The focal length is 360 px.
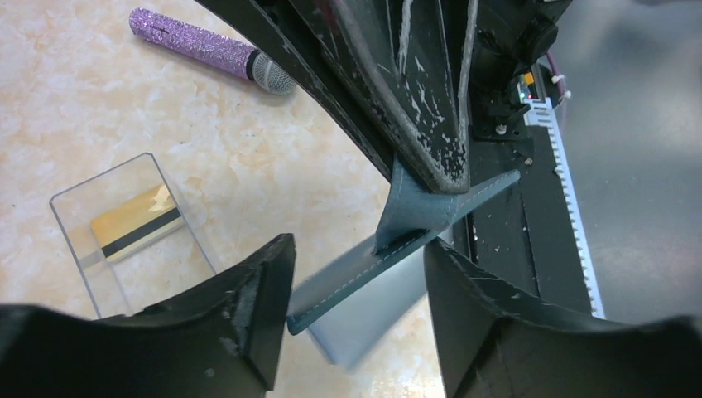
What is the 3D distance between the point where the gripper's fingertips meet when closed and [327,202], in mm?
258

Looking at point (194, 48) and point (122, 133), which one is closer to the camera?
point (122, 133)

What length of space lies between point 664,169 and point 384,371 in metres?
0.43

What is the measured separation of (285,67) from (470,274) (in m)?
0.08

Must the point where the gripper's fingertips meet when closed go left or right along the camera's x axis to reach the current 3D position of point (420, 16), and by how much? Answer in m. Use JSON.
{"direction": "right", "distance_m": 0.017}

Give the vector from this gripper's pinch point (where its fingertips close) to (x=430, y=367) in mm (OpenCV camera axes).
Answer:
(70, 141, 189)

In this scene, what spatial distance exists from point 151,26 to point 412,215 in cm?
50.7

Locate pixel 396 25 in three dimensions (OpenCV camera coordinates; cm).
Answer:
(1.0, -4.5, 9.2)

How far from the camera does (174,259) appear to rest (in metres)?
0.36

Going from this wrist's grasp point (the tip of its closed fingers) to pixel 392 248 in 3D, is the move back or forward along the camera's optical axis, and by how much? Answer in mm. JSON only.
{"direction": "back", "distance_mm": 34}

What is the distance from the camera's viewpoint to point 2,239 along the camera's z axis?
1.186ft

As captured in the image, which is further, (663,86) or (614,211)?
(663,86)

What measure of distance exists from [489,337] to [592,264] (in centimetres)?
39.0

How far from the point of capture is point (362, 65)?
0.09 m

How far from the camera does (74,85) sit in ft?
1.47

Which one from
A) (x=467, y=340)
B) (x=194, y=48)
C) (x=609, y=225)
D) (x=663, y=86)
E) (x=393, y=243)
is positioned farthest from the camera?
(x=663, y=86)

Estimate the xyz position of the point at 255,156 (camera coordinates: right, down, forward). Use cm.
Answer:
(-12.0, -5.1, 42.4)

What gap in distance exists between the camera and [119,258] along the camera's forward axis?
356 millimetres

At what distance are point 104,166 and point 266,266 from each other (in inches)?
15.77

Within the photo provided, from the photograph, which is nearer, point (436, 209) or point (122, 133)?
point (436, 209)

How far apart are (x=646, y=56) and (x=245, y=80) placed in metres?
0.59

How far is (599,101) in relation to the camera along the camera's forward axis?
49.0cm

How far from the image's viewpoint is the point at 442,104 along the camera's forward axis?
0.326 feet

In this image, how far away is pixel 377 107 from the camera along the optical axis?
0.09 meters

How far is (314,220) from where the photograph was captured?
0.39m

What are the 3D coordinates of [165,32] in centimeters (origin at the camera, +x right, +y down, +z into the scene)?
(-24.5, -21.4, 45.5)

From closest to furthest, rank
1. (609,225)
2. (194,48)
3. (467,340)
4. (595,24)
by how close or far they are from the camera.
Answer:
1. (467,340)
2. (609,225)
3. (194,48)
4. (595,24)
